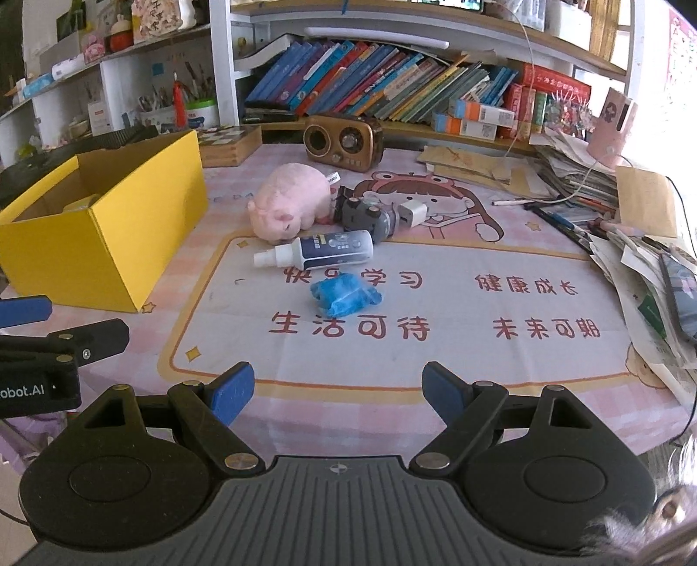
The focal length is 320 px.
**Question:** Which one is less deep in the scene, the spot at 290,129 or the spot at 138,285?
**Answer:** the spot at 138,285

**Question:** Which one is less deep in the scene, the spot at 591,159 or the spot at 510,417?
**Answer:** the spot at 510,417

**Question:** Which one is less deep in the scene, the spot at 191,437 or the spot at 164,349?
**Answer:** the spot at 191,437

